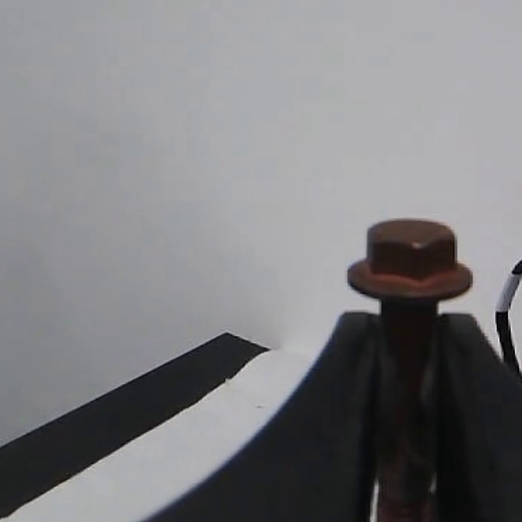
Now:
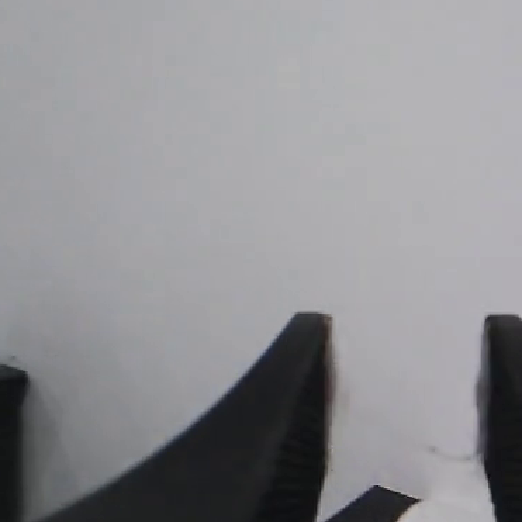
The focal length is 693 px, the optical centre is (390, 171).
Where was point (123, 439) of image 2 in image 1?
out of view
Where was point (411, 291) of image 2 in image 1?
[294, 151]
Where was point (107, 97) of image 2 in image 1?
out of view
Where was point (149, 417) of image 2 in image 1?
out of view
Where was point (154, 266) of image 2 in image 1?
[5, 90]
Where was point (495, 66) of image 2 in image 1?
out of view
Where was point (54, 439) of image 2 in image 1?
out of view
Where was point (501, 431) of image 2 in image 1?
on the gripper
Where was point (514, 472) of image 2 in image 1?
on the gripper
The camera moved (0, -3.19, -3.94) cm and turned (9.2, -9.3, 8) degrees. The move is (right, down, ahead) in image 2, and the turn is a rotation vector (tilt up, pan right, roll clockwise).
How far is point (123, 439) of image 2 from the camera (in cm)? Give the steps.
Match in image 1: out of view, so can't triangulate
Estimated depth ≈ 107.2 cm
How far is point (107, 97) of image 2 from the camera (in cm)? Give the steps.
Match in image 1: out of view, so can't triangulate
Estimated depth ≈ 100.9 cm
